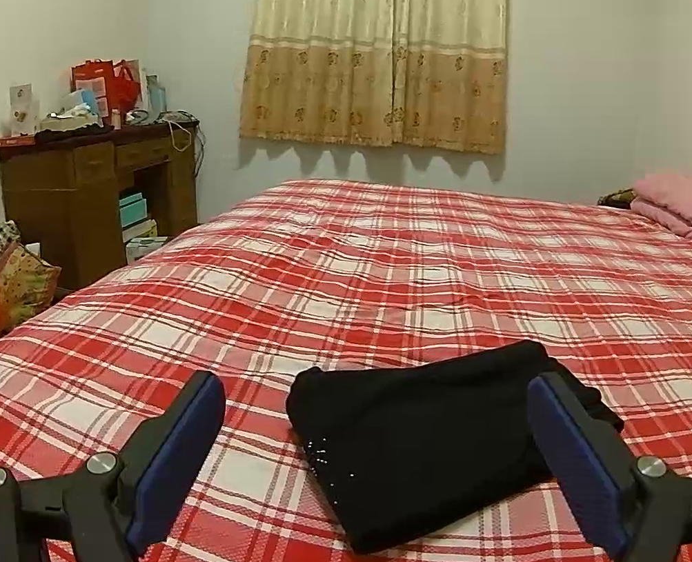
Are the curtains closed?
Yes, they're closed.
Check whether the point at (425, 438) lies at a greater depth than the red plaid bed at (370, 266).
nope
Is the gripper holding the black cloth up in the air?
No, it's lying on the bed.
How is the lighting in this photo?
The room is lit with a soft, slightly dim indoor light.
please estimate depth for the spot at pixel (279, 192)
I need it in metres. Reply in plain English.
Maybe 1.33m.
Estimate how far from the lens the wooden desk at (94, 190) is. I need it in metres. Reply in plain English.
It's roughly 1.59m from the lens.
